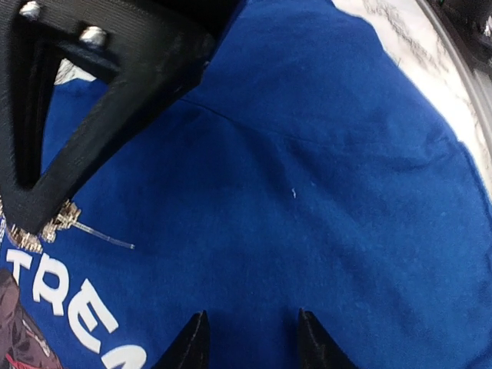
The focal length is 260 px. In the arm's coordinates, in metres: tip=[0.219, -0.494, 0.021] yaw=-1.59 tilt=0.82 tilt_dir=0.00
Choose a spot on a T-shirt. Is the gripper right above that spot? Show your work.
T-shirt: at (304, 182)
Going straight down, the gripper lands at: (253, 323)
Gap right in the picture ≈ 0.025 m
Gap up in the picture ≈ 0.060 m
Picture right, in the arm's axes = (cos(yaw), sin(yaw)) = (cos(-1.59), sin(-1.59)) = (-0.019, -1.000)
Picture up, in the arm's axes = (-sin(yaw), cos(yaw)) = (1.000, -0.019)
Move = gap right × picture right + gap up × picture up = 0.025 × (-0.019, -1.000) + 0.060 × (1.000, -0.019) = (0.060, -0.026) m
New position = tip + move = (0.219, -0.494) + (0.060, -0.026) = (0.279, -0.520) m
Length of the move = √(0.060² + (-0.026)²) = 0.065 m
Lined up (within 0.02 m)? 0.065 ≥ 0.02, so no
